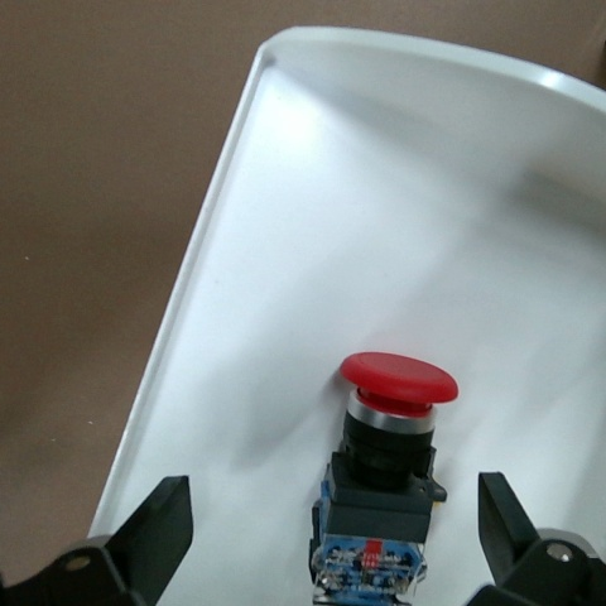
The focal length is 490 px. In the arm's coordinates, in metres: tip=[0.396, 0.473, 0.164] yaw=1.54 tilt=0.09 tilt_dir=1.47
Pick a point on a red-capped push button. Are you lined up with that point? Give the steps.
Red-capped push button: at (402, 385)
Going straight down, the gripper lands at: (334, 482)
Gap right in the image: about 0.021 m
Gap up in the image: about 0.038 m
Image right, in the arm's axes = (cos(yaw), sin(yaw)) = (cos(1.54), sin(1.54)) = (0.031, 1.000)
Image up, in the arm's axes = (-sin(yaw), cos(yaw)) = (-1.000, 0.031)
Move = gap right * image right + gap up * image up = 0.021 * (0.031, 1.000) + 0.038 * (-1.000, 0.031) = (-0.037, 0.022) m
Target = tip + move = (0.396, 0.473) + (-0.037, 0.022) = (0.359, 0.495) m
Distance to move = sqrt((-0.037)^2 + 0.022^2) = 0.043 m
Lined up (within 0.02 m)? 0.043 >= 0.02, so no
